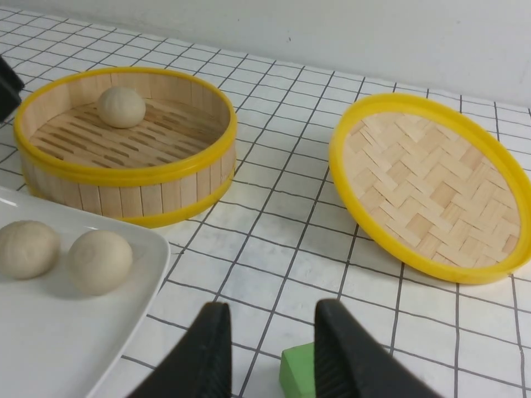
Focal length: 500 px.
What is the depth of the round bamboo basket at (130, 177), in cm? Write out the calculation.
Physical size ≈ 20.4 cm
Opposite edges: (16, 143), (235, 150)
Apparent size = √((235 − 16)² + (150 − 143)²) = 219 px
Depth = focal length × physical size ÷ apparent size = 500 × 20.4 ÷ 219 = 46.6 cm
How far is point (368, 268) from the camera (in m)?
0.451
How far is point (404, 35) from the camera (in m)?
0.703
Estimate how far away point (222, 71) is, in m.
0.757
